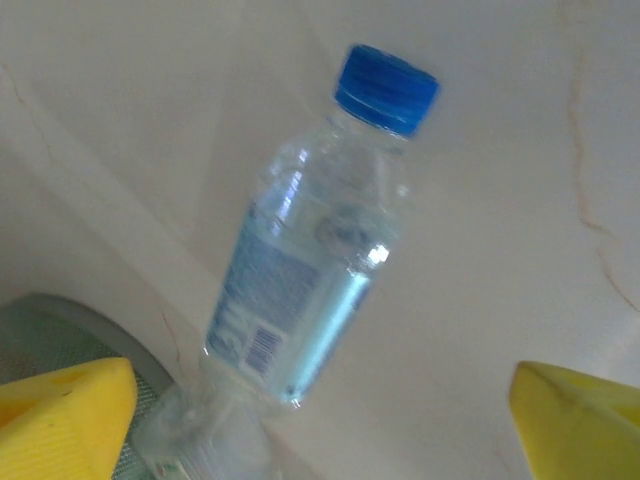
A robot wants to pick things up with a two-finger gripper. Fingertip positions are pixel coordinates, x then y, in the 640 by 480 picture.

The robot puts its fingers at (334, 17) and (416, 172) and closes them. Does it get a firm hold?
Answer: Yes

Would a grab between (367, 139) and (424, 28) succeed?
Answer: Yes

